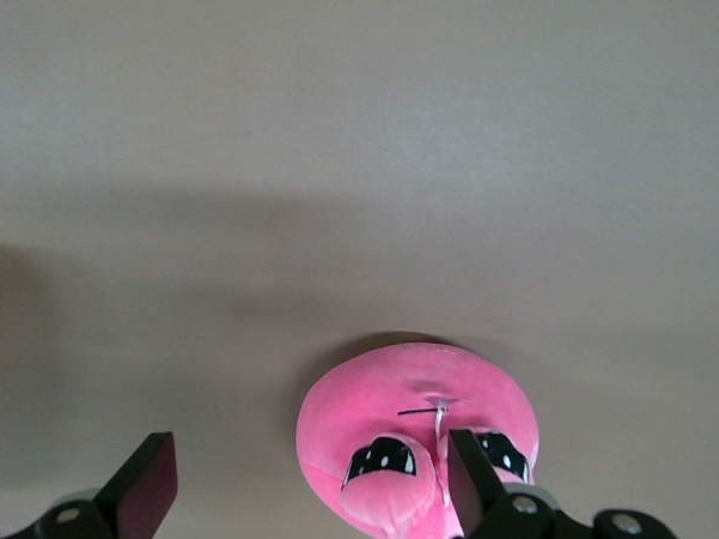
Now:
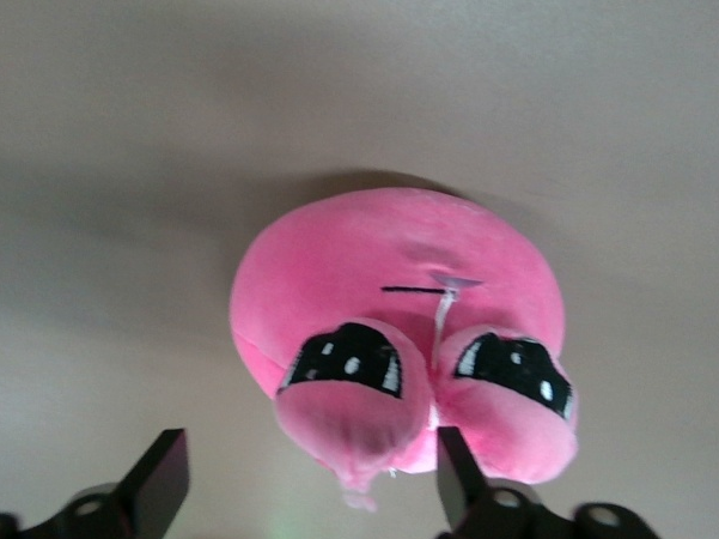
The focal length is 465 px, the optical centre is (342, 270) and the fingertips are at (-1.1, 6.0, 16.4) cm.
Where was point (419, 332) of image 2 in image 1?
[424, 437]
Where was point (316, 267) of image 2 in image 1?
[353, 406]
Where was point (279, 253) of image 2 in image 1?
[327, 399]
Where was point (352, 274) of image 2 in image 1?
[377, 407]
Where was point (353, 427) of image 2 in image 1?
[390, 497]
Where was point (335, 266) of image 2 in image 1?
[366, 403]
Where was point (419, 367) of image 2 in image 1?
[426, 457]
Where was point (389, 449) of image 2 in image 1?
[413, 508]
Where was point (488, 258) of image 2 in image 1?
[465, 383]
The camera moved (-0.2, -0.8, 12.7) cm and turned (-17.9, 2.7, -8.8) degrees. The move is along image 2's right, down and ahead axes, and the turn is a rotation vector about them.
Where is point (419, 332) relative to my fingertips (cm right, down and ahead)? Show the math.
In image 1: (424, 437)
Lens distortion: small, but the shift is too small to rely on once the turn is undone
Estimated depth ≈ 18.9 cm
Right of the camera = (x - centre x) * depth / focal length = (419 - 342) * 18.9 / 465 = 3.1 cm
Down from the camera = (y - centre y) * depth / focal length = (332 - 270) * 18.9 / 465 = 2.5 cm
From the fingertips = (right, down, depth) - fingertips = (3.1, 2.5, 18.9) - (-1.1, 6.0, 16.4) = (4.2, -3.5, 2.5) cm
Between the fingers? no
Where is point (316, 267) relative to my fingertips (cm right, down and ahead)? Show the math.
In image 1: (353, 406)
Lens distortion: small, but the shift is too small to rely on once the turn is undone
Estimated depth ≈ 21.2 cm
Right of the camera = (x - centre x) * depth / focal length = (316 - 342) * 21.2 / 465 = -1.2 cm
Down from the camera = (y - centre y) * depth / focal length = (267 - 270) * 21.2 / 465 = -0.1 cm
From the fingertips = (right, down, depth) - fingertips = (-1.2, -0.1, 21.2) - (-1.1, 6.0, 16.4) = (-0.1, -6.1, 4.8) cm
Between the fingers? no
